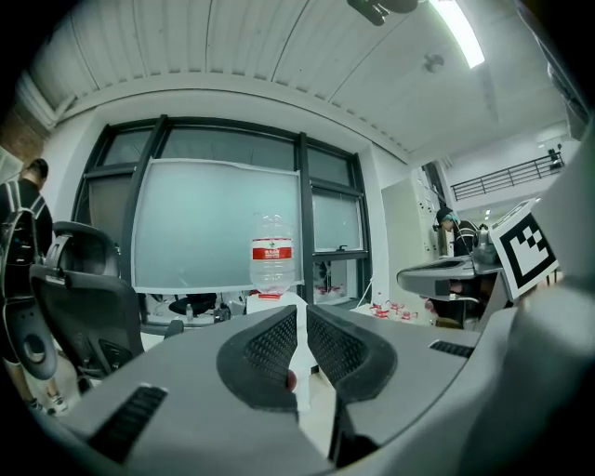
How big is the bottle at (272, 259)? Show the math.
Real span ≈ 39.4 cm
Endpoints: (272, 215), (272, 294)
Span in pixels = 294 − 215 = 79 px
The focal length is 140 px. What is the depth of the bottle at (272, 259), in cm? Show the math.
Distance from the camera = focal length × real span / span in pixels = 140 × 39.4 / 79 = 69.8 cm
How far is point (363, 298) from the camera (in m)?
1.69
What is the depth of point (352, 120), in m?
1.49
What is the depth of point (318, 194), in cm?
157.1
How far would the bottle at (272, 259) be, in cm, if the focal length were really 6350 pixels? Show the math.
Distance from the camera = focal length × real span / span in pixels = 6350 × 39.4 / 79 = 3167.0 cm
